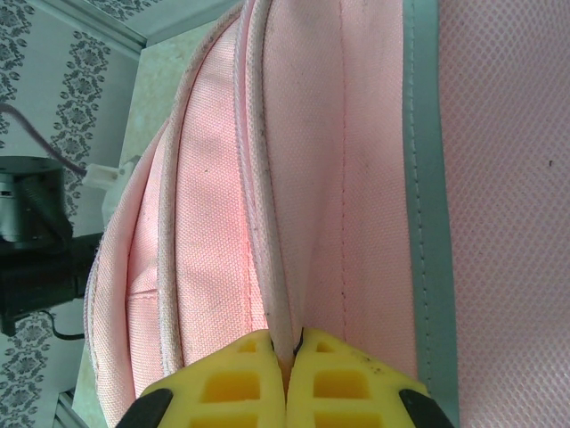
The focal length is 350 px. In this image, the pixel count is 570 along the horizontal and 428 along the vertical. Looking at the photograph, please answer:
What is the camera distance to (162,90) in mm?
619

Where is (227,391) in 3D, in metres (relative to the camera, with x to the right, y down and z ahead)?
(-0.012, 0.035, 0.071)

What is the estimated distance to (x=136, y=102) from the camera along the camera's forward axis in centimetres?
67.3

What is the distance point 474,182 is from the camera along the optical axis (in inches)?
3.43

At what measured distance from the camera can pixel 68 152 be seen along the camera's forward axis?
0.662 metres

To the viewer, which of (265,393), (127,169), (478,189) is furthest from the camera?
(127,169)

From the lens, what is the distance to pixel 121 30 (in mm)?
690

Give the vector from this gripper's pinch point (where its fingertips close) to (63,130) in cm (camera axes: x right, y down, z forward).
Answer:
(-41.8, -19.9, 56.0)

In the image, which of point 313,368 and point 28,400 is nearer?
point 313,368

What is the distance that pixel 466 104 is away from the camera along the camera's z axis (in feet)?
0.283

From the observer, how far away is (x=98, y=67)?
0.690m

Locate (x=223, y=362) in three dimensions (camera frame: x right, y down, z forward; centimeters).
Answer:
(-1.3, 3.0, 7.3)

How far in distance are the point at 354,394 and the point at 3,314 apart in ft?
1.001

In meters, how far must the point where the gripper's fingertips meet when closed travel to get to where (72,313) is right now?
0.745

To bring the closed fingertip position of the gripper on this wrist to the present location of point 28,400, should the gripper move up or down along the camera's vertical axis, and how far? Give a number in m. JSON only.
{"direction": "down", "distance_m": 0.307}

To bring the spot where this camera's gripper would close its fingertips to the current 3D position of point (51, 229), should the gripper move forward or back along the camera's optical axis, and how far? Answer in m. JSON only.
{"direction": "forward", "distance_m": 0.180}

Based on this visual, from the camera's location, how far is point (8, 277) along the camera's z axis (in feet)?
0.864

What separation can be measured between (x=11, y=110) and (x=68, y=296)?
0.476 metres

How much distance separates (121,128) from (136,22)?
0.208 m

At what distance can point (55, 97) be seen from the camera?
639 millimetres

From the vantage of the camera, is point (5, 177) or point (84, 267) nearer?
point (5, 177)

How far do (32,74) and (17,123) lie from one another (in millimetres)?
91

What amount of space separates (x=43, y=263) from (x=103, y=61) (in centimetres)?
56.7

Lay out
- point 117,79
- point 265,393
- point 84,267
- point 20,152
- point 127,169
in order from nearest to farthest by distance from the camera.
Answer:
point 265,393 < point 84,267 < point 127,169 < point 20,152 < point 117,79

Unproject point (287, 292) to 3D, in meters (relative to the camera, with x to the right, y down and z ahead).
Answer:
(0.000, 0.017, 0.079)

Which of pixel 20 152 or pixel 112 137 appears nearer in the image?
pixel 20 152
